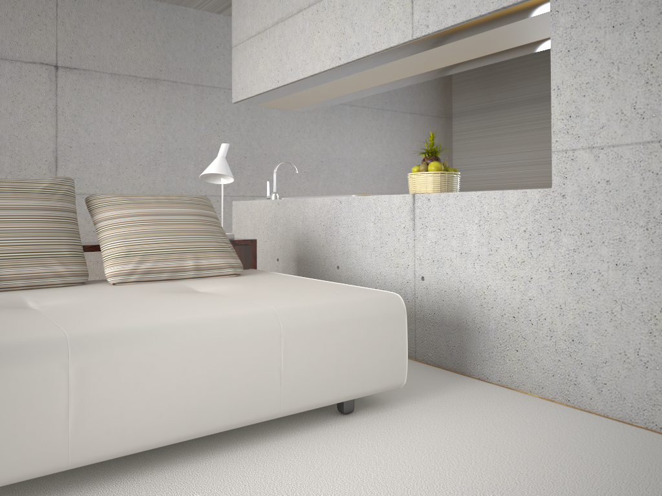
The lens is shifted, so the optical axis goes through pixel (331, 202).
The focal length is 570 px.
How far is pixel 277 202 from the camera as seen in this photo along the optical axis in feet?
15.8

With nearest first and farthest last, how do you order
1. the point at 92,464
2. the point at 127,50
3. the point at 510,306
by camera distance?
the point at 92,464 < the point at 510,306 < the point at 127,50

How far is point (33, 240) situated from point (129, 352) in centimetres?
136

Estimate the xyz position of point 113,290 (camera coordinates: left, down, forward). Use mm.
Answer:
(1080, 437, 2838)

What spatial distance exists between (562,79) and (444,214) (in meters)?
0.98

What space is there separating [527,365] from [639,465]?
831 mm

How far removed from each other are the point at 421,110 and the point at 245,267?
4992 millimetres

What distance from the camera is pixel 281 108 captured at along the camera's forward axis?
5798 mm

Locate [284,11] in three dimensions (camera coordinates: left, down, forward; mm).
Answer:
(384, -1584, 4751)

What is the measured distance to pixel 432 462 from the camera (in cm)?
205

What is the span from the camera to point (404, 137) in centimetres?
808

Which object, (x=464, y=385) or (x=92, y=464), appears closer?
(x=92, y=464)

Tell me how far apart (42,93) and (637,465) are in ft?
17.8

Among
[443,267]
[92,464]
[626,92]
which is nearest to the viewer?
[92,464]

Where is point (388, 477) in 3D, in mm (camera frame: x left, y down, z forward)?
(-196, 935, 1939)

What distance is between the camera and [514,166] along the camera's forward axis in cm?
776

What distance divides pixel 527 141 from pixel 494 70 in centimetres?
117

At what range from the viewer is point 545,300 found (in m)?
2.76

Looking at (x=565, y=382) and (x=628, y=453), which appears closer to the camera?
(x=628, y=453)

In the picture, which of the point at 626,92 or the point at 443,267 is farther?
the point at 443,267

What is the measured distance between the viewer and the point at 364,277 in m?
3.88

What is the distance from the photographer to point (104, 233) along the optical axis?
3206mm

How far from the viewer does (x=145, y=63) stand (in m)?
5.96
